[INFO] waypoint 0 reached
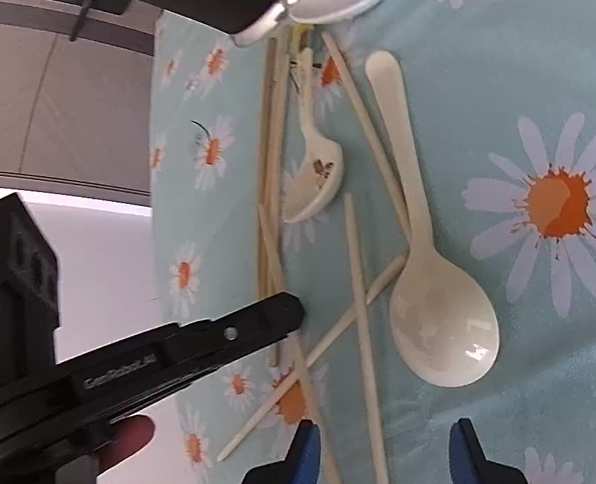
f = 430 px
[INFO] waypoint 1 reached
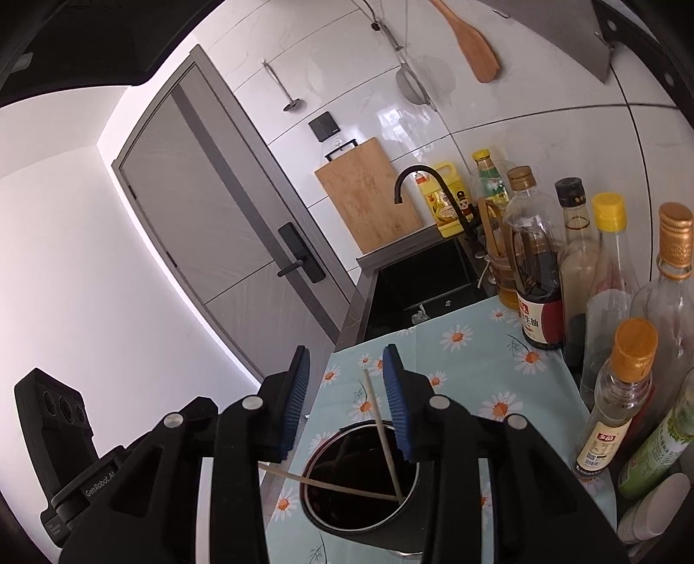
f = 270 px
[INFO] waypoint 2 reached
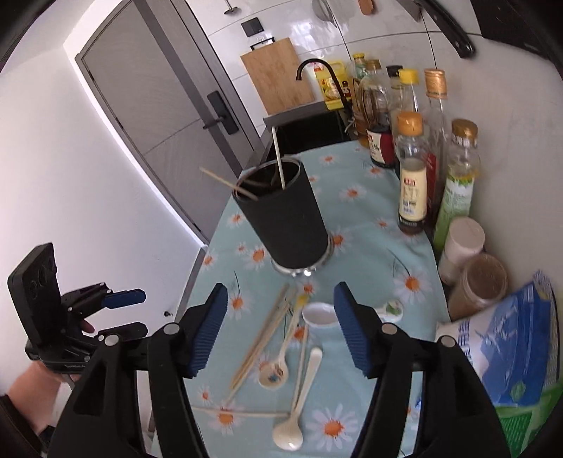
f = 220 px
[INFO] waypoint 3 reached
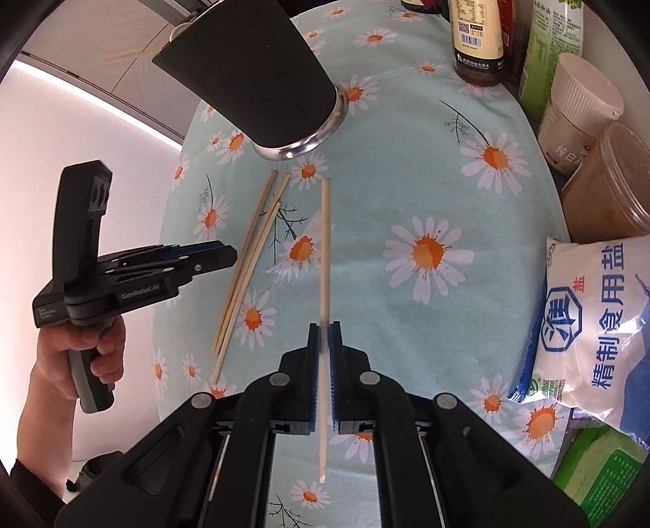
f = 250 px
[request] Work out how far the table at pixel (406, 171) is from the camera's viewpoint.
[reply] About 7.0 inches
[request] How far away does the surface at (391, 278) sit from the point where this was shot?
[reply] About 6.7 inches
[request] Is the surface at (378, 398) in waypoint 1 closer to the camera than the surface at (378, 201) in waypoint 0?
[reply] No
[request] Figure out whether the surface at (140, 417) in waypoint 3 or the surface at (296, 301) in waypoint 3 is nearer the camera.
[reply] The surface at (296, 301) in waypoint 3
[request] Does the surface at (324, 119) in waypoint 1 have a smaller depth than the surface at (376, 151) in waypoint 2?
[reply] No
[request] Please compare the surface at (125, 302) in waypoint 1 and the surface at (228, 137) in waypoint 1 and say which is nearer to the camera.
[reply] The surface at (228, 137) in waypoint 1
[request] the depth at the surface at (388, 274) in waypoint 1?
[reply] About 37.8 inches
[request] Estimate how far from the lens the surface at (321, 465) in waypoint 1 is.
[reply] About 7.7 inches
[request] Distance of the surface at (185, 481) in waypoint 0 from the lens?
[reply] About 48.2 inches
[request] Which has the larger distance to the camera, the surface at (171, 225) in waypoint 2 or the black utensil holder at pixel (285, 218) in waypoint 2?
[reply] The surface at (171, 225) in waypoint 2
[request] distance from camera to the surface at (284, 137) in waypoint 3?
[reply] About 8.4 inches
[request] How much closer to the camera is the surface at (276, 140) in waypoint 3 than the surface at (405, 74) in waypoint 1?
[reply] 14.2 inches
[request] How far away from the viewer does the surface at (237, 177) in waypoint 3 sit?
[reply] About 10.3 inches
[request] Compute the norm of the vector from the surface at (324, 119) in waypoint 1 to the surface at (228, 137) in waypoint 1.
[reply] About 16.9 inches
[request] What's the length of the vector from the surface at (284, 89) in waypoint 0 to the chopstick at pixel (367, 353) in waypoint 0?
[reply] About 6.8 inches
